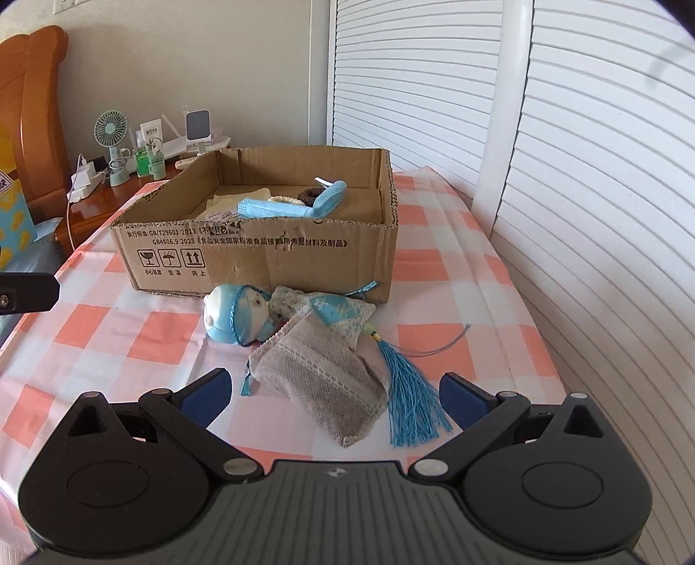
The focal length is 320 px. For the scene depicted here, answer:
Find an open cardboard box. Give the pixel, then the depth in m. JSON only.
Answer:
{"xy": [269, 257], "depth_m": 0.244}

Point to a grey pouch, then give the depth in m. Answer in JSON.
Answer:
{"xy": [322, 383], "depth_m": 0.192}

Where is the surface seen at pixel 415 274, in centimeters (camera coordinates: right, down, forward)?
(7.7, -2.3, 30.5)

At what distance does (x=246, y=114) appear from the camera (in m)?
0.906

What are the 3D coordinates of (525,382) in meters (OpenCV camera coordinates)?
(0.142, 0.063, 0.207)

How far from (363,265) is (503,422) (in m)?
0.182

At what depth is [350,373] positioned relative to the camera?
0.646 ft

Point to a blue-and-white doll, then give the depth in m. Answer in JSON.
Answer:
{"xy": [239, 315], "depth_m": 0.214}

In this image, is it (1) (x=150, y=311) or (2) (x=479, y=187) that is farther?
(2) (x=479, y=187)

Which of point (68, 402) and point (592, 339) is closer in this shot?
point (68, 402)

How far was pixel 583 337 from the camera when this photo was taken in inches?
11.74

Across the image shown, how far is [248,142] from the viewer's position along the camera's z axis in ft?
3.195

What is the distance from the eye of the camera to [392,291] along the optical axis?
28.6 centimetres

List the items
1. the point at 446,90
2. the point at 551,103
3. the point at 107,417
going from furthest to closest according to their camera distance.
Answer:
1. the point at 446,90
2. the point at 551,103
3. the point at 107,417

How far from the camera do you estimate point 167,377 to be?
21.4 cm

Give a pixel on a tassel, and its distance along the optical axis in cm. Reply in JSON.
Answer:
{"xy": [408, 400], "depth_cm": 20.0}

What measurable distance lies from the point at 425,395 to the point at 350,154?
34.4 cm

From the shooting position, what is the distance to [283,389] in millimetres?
198

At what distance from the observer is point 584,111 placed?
0.220m

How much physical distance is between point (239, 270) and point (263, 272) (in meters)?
0.020

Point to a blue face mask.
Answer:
(294, 210)

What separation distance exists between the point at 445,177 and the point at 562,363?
378 millimetres
